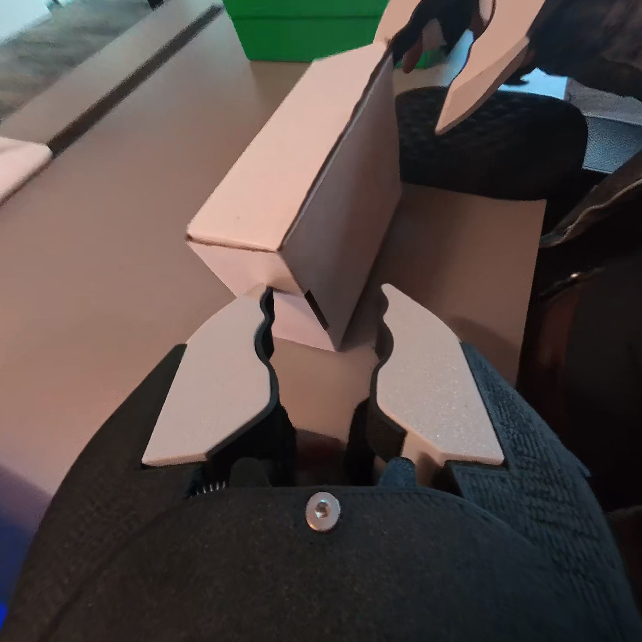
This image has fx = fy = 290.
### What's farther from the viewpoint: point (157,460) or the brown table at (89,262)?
the brown table at (89,262)

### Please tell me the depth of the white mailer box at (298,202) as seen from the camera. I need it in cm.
approximately 12.1 cm

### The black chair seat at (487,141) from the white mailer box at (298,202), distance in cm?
approximately 22.3 cm

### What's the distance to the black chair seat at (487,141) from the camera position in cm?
approximately 24.4 cm

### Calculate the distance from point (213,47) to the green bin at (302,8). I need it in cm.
approximately 21.4 cm

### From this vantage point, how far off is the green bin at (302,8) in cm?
approximately 33.3 cm

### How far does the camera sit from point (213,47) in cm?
approximately 46.3 cm

